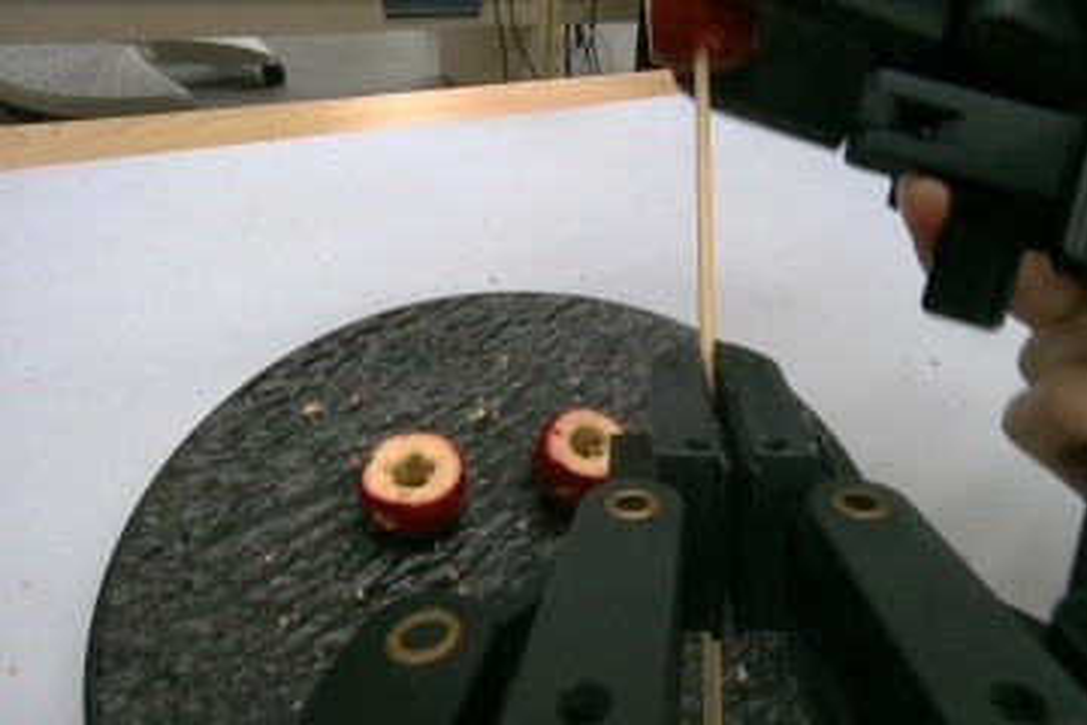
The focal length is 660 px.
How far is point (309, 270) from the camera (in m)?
0.283
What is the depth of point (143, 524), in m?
0.165
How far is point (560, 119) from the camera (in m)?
0.440
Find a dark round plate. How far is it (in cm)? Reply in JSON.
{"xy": [252, 572], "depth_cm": 16.8}
